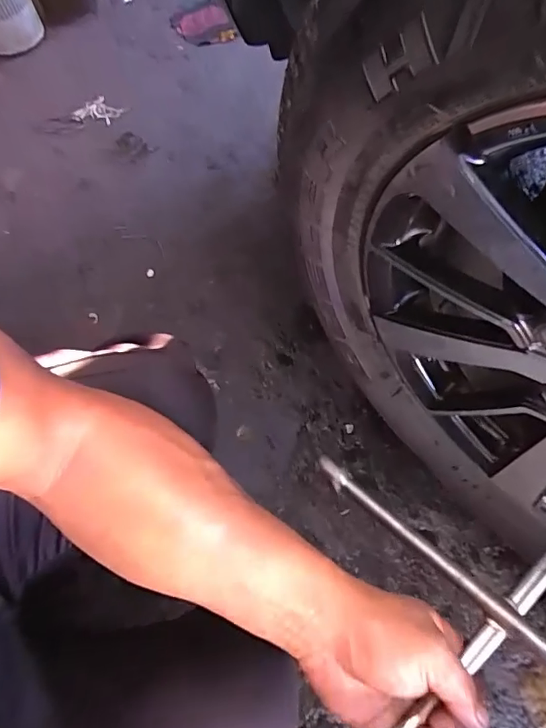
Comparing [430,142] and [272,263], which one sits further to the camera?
[272,263]

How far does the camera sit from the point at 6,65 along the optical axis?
118.7 centimetres

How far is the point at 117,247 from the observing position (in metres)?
0.971

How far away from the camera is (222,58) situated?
1.136 meters

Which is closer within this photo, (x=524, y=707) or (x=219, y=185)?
(x=524, y=707)

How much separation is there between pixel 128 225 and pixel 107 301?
163mm

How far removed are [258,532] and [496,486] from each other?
359 millimetres

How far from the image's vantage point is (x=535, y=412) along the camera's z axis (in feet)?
1.545

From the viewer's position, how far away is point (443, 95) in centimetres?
27.1

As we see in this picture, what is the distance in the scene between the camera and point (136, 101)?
1.114 m

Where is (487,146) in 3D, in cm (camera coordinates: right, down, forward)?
(12.8, -13.1, 29.0)

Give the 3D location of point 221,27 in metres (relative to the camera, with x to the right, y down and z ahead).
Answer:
(-0.126, -0.831, 1.174)

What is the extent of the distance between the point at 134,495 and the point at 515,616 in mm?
278

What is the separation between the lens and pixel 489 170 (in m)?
0.318

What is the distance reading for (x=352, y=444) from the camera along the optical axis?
0.830 metres

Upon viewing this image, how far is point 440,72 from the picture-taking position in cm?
25.5

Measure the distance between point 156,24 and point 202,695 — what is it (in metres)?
1.387

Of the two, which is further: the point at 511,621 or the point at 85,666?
the point at 85,666

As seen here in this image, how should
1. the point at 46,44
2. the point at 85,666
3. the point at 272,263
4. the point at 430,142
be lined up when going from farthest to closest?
the point at 46,44
the point at 272,263
the point at 85,666
the point at 430,142

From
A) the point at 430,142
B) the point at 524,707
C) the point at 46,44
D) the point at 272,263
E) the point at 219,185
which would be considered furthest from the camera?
the point at 46,44

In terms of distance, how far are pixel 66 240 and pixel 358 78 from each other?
32.68 inches

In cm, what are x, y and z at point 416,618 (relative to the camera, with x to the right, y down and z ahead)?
(9.2, 16.1, 33.1)

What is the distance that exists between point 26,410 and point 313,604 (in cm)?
22.0
